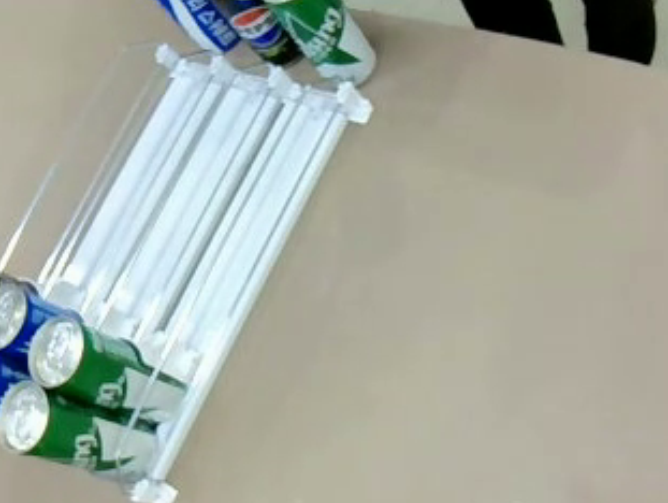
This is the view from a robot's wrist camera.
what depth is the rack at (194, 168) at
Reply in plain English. About 71.7 centimetres from the camera.
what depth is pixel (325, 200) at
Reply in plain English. About 65.1 centimetres from the camera.
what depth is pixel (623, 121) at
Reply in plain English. About 56.7 centimetres from the camera.
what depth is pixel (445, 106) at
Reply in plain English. About 63.7 centimetres from the camera.
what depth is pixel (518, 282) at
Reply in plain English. About 55.6 centimetres from the camera.
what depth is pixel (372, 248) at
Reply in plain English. About 61.6 centimetres from the camera.
